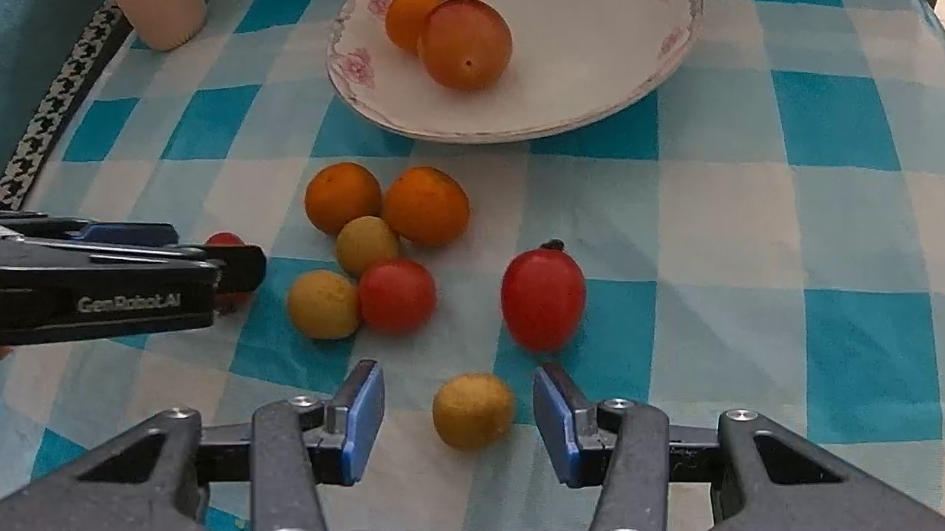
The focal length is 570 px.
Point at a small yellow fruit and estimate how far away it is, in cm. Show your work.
Pixel: (473, 411)
Opposite edges: (431, 412), (514, 412)
Size in pixels = 514 - 431 = 83 px
Physical size: about 2.7 cm
Distance = focal length * physical size / size in pixels = 570 * 2.7 / 83 = 18.5 cm
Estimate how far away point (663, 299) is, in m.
0.20
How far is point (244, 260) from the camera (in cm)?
21.4
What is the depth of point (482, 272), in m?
0.22
